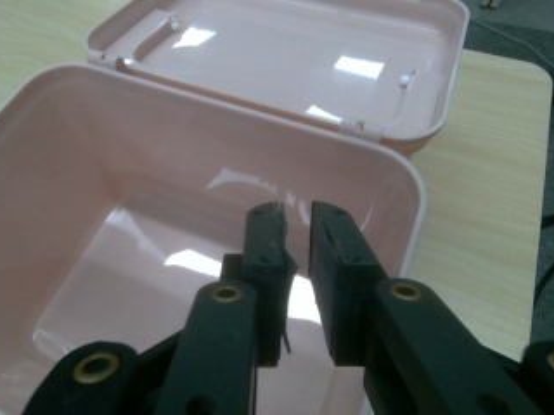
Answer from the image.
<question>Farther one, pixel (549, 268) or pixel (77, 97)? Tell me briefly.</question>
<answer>That's pixel (549, 268).</answer>
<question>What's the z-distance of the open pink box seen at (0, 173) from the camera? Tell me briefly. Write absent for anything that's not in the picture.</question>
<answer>It's about 20.2 centimetres away.</answer>
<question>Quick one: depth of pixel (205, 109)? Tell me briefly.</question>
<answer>Maybe 19.8 centimetres.</answer>
